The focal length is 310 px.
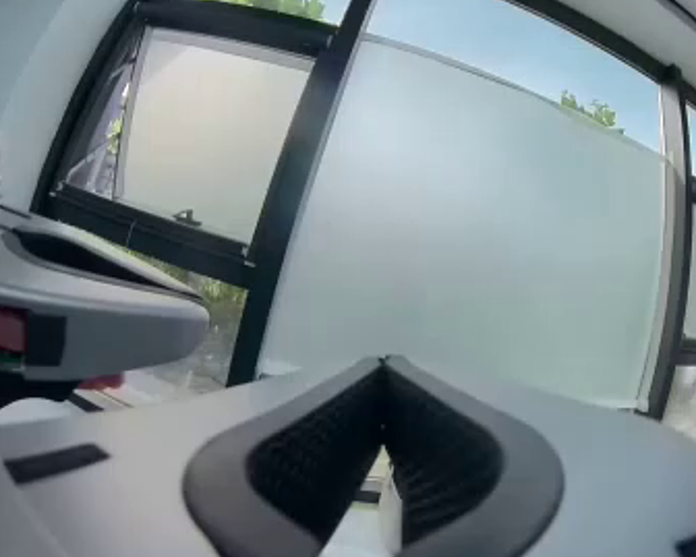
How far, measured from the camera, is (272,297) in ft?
2.99

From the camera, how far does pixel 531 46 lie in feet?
3.25

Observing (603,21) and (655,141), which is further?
(655,141)

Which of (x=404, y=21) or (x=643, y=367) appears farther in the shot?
(x=643, y=367)

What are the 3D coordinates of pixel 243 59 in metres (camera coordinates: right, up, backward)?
(-0.433, 0.821, -1.004)

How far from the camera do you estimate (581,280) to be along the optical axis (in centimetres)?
104.9

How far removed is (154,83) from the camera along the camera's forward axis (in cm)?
104.5

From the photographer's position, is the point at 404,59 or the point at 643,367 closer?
the point at 404,59

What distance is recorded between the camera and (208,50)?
1.00m

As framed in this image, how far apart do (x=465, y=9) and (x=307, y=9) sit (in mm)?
694

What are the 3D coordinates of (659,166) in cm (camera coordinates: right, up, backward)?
(152.4, 47.5, -102.1)

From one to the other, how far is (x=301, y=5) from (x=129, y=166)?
998mm

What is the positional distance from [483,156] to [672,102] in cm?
125.2

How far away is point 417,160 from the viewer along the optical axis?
1.00 m

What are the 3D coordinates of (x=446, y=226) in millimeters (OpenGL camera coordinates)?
(334, 171, -1020)

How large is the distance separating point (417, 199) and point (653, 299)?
4.050ft

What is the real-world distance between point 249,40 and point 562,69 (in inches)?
53.37

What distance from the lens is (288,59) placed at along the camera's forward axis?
0.97 meters

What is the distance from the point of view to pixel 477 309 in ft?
3.42

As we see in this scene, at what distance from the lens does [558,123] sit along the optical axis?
39.35 inches

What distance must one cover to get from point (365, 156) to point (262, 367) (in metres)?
0.77
